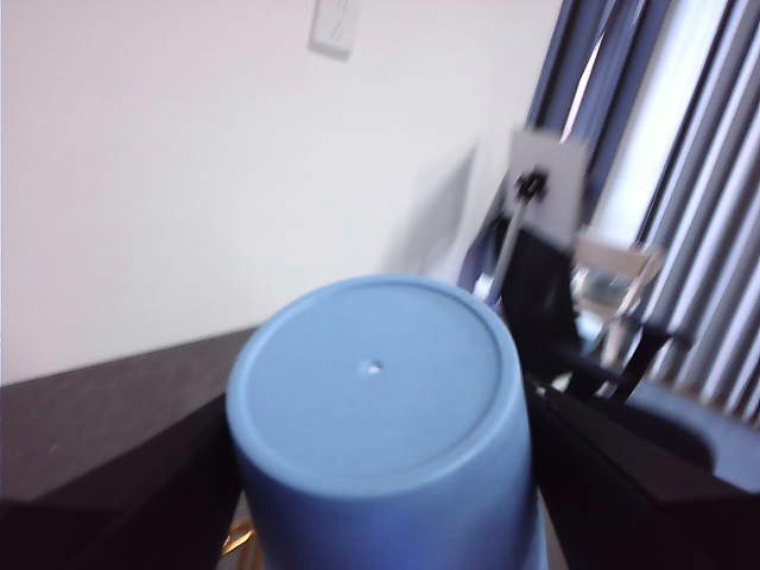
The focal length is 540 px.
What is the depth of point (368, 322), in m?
0.108
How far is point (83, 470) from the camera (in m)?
0.561
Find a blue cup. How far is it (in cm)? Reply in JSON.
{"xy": [378, 418], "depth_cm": 9.2}
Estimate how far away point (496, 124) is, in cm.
128.8
